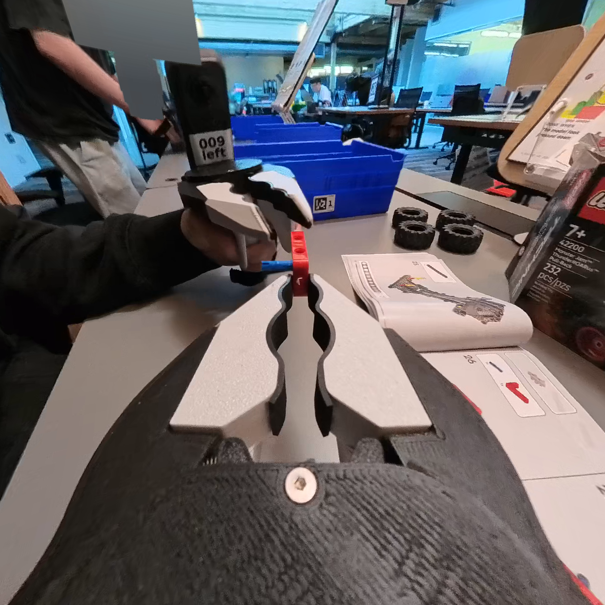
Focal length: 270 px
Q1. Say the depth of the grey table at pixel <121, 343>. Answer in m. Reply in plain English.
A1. It's 0.244 meters away.

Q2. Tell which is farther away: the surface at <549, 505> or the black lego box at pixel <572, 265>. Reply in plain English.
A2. That's the black lego box at pixel <572, 265>.

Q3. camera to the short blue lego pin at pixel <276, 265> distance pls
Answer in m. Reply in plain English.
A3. 0.136 meters.

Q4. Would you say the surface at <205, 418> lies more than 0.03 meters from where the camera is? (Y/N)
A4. Y

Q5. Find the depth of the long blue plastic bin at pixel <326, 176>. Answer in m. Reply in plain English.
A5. I'd estimate 0.433 meters.

